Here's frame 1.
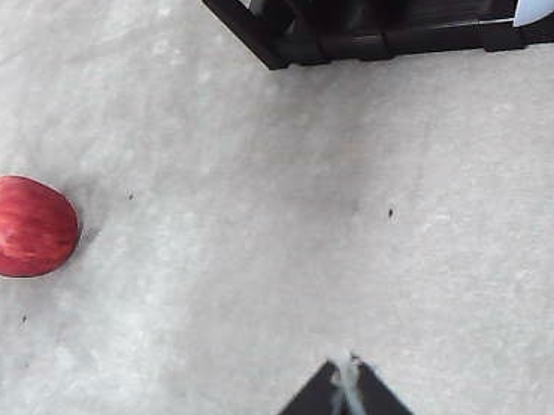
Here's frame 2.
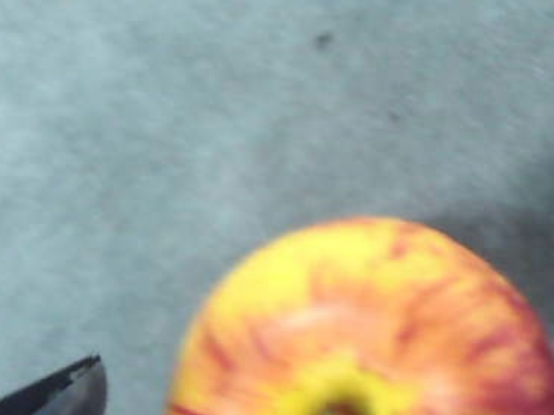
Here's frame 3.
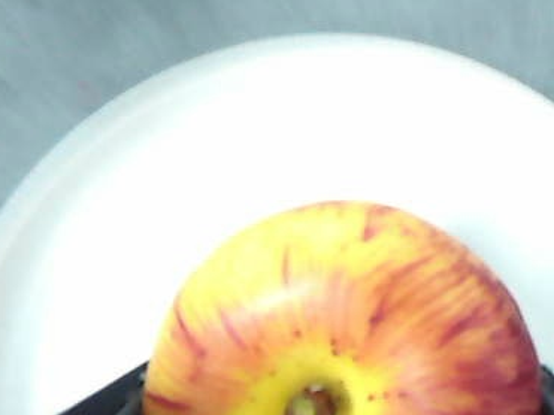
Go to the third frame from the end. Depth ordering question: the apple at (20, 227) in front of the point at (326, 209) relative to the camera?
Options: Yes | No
No
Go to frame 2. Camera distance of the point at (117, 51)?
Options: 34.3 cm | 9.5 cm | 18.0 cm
18.0 cm
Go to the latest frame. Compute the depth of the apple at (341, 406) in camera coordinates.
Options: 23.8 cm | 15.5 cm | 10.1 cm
10.1 cm
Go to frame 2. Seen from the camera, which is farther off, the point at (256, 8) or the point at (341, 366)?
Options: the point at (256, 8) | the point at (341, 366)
the point at (256, 8)
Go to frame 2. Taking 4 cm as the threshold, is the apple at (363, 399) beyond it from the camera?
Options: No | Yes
Yes
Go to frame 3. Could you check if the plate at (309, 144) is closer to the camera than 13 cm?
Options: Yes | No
No
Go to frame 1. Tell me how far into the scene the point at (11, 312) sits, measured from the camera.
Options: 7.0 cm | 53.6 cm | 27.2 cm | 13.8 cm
53.6 cm
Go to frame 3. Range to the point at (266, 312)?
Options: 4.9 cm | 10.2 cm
10.2 cm
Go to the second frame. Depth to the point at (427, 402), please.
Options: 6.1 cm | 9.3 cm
9.3 cm
